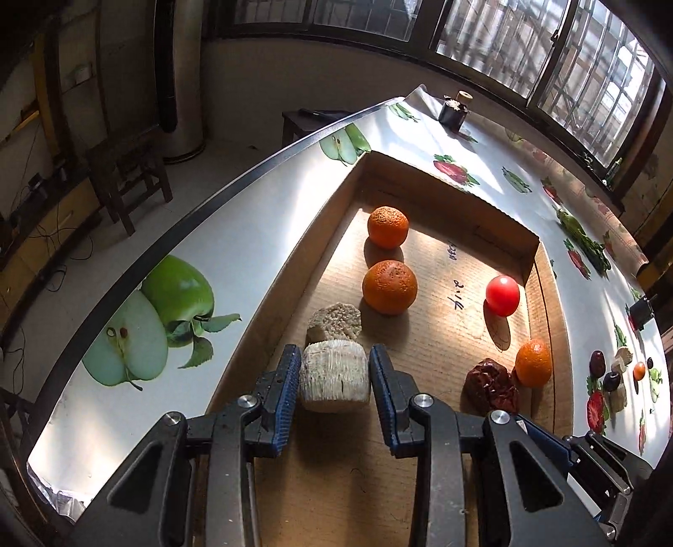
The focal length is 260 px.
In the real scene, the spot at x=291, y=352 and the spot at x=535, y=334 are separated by 0.20 m, point to point.
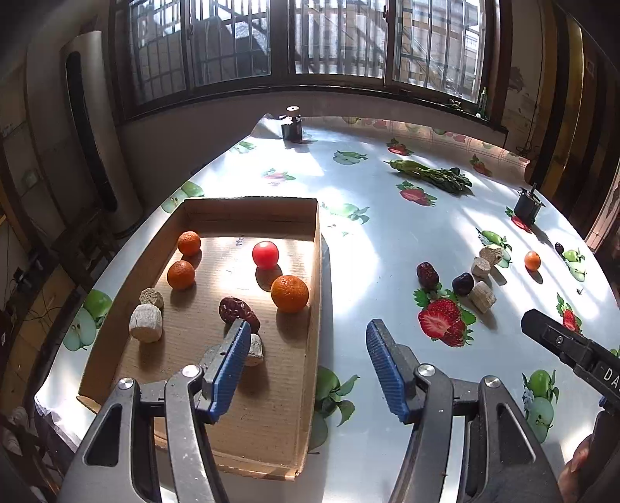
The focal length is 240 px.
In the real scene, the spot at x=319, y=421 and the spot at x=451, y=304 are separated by 0.19 m, point to point.
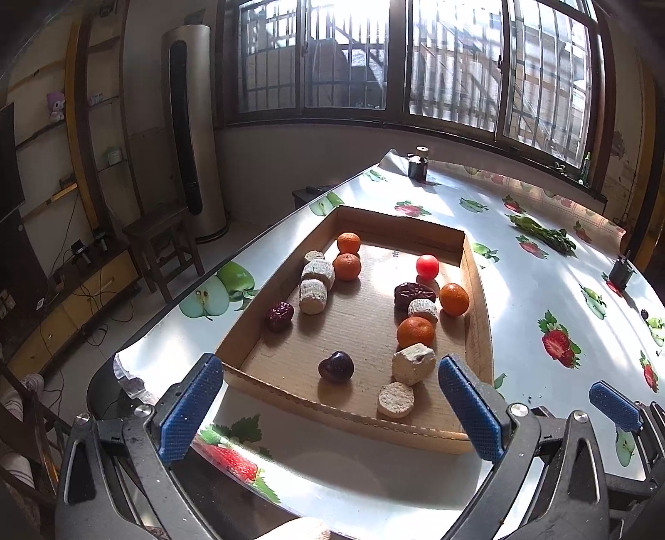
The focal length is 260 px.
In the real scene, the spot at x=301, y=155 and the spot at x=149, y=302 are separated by 1.34 m, point to point.
